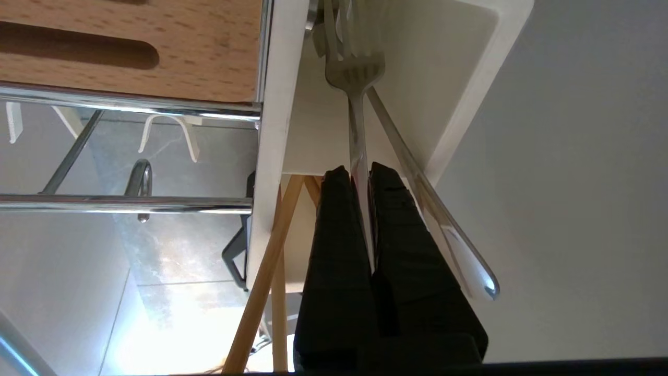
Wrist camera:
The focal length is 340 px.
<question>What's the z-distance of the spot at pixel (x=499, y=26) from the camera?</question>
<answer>134 millimetres</answer>
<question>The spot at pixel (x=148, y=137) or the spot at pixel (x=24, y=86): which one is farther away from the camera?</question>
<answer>the spot at pixel (x=148, y=137)</answer>
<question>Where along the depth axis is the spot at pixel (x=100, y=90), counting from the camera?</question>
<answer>120 millimetres</answer>
